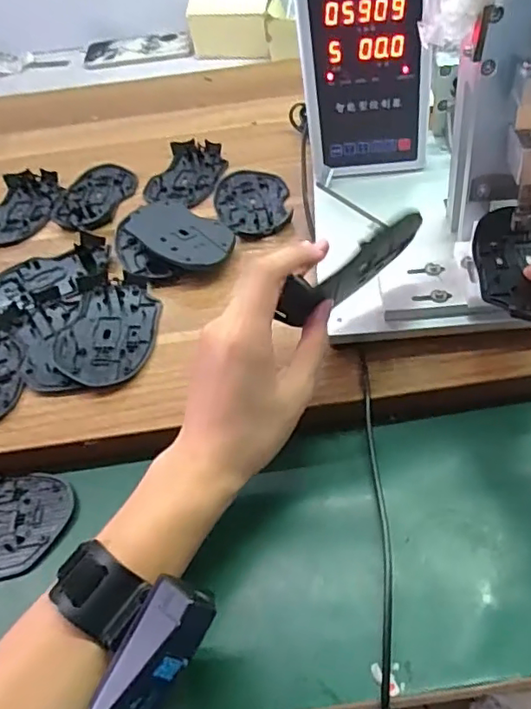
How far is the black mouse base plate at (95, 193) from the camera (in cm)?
60.0
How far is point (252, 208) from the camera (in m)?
0.564
